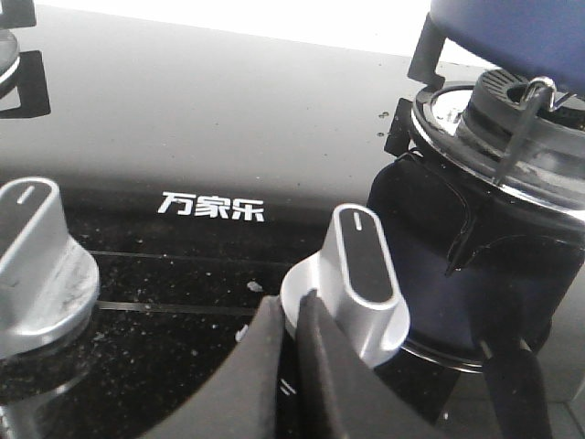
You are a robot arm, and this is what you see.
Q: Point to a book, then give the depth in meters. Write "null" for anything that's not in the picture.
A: null
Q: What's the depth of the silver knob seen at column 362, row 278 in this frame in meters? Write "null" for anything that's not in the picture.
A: 0.121
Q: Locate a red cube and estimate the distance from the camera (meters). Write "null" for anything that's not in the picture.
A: null
